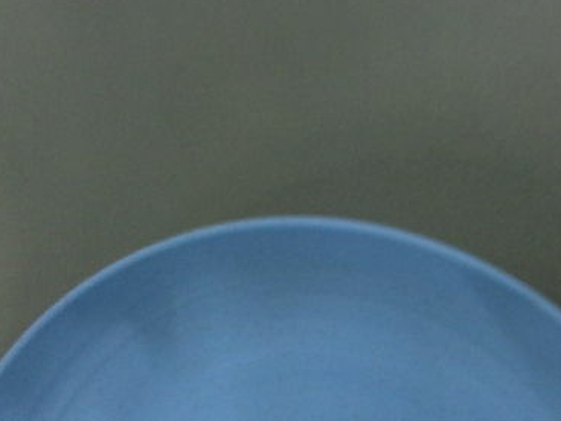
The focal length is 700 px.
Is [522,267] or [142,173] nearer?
[522,267]

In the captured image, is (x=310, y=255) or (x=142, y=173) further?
(x=142, y=173)

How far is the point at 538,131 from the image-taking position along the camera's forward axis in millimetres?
203

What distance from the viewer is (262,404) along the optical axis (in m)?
0.219

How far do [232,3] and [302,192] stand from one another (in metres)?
0.067

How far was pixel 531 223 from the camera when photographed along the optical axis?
0.202 meters

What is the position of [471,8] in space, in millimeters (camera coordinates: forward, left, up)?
(211, -58, 62)

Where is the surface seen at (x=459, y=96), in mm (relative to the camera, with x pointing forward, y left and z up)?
(210, -54, 35)

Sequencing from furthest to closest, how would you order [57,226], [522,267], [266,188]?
[57,226]
[266,188]
[522,267]

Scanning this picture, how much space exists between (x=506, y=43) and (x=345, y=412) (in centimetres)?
12.2

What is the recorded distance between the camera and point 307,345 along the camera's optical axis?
0.707 feet

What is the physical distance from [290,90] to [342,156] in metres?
0.027

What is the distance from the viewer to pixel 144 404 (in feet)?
0.749

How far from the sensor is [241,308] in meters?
0.216

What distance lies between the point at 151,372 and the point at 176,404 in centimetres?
1.3

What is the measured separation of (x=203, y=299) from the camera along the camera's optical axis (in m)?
0.216

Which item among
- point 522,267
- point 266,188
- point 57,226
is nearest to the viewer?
point 522,267

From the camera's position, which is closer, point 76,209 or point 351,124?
point 351,124

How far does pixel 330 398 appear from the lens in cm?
21.3

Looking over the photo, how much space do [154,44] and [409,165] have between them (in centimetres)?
9.5

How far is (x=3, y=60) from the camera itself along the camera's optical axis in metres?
0.259

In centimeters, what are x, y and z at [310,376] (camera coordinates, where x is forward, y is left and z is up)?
(21.6, -0.9, -5.1)

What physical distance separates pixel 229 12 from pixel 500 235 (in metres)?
0.113
